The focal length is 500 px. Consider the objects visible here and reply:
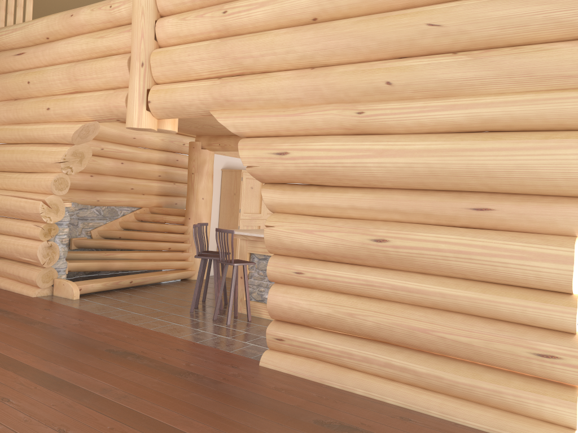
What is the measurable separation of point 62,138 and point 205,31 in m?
3.04

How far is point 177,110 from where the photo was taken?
630cm

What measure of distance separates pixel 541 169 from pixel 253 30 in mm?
3515

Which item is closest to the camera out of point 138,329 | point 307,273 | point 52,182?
point 307,273

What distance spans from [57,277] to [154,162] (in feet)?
12.8

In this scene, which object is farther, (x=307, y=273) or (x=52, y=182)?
(x=52, y=182)

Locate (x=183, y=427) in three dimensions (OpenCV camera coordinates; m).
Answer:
(-0.80, 1.59, 3.77)

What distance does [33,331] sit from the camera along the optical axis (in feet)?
19.7

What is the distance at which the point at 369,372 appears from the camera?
4.75 meters

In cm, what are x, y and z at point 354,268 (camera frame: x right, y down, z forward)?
(64, 50, 489)

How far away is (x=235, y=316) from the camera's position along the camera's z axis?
745 cm

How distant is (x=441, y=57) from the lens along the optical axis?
14.6 feet

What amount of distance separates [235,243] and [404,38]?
7161mm

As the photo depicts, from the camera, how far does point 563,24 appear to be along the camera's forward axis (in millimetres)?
3926

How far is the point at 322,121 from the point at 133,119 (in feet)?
9.11

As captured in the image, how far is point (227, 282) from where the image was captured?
10511mm

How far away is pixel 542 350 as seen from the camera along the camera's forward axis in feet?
12.8

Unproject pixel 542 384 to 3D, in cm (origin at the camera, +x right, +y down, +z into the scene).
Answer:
(202, 134, 399)

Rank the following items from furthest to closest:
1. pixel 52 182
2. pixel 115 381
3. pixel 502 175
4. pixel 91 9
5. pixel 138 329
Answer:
pixel 52 182, pixel 91 9, pixel 138 329, pixel 115 381, pixel 502 175

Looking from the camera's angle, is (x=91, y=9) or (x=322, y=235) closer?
(x=322, y=235)

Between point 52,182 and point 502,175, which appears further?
point 52,182

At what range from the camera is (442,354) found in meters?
4.52

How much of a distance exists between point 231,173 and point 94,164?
2.85m
